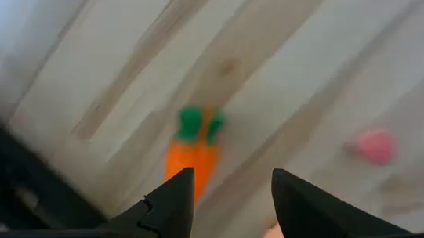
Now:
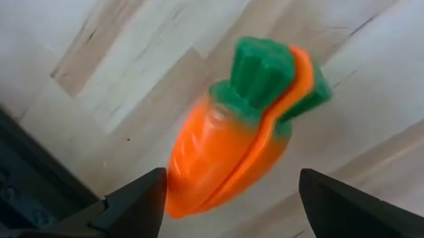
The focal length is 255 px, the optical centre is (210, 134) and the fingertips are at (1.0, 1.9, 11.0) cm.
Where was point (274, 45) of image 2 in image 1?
[196, 110]
